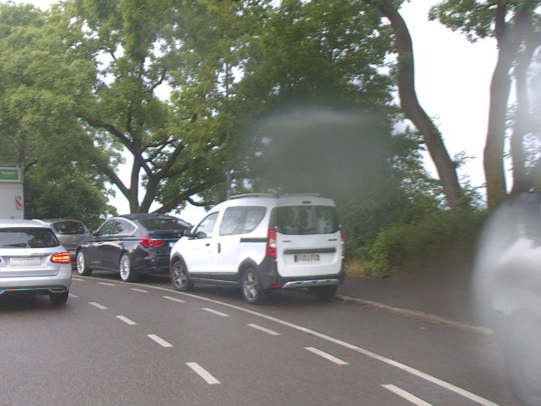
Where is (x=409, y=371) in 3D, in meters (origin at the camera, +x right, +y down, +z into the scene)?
(1.35, 1.56, 7.49)

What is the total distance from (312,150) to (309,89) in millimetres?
1964

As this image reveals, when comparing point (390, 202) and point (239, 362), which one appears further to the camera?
point (390, 202)

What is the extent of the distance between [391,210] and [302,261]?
21.6 ft

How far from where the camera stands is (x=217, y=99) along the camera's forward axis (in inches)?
821

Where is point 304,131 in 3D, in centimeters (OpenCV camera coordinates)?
(94, -188, 2121)

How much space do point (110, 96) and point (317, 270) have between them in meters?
12.9

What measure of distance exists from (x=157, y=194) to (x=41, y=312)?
17.5 m

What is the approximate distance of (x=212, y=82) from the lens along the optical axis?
21.1m

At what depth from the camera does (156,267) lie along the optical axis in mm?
17282

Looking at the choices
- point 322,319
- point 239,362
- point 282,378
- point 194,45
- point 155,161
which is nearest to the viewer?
point 282,378

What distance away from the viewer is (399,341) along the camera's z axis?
9480 mm

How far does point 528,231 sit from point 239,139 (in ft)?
62.3

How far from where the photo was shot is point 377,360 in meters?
8.07

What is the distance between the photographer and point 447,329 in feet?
33.8

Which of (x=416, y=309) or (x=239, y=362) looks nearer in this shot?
(x=239, y=362)

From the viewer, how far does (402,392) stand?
6734 millimetres

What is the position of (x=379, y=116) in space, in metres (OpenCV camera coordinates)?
(3.06, -2.33, 21.61)

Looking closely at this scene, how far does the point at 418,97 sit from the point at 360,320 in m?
6.38

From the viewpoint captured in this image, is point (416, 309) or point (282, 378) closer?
point (282, 378)

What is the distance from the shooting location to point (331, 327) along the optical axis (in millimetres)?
10616

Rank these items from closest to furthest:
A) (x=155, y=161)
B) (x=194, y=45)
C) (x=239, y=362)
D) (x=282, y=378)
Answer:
1. (x=282, y=378)
2. (x=239, y=362)
3. (x=194, y=45)
4. (x=155, y=161)

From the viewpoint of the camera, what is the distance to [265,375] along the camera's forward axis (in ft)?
24.3
